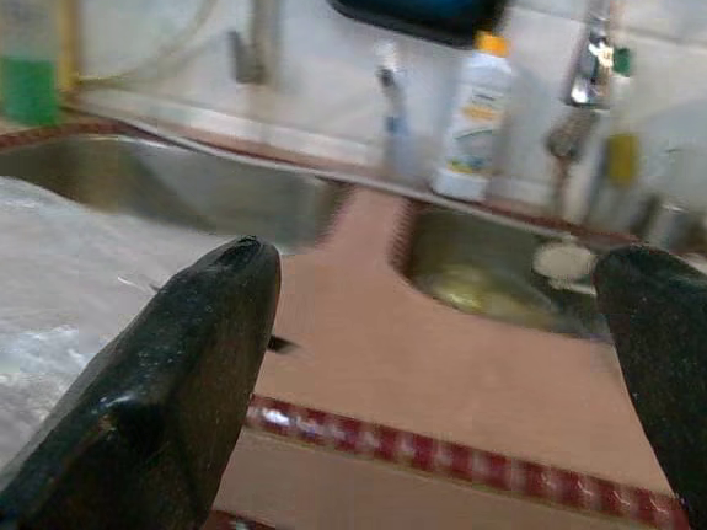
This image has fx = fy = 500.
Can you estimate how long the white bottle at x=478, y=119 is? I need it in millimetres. roughly 223 mm
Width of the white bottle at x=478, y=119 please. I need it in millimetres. roughly 66 mm
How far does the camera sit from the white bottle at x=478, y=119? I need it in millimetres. roughly 664 mm
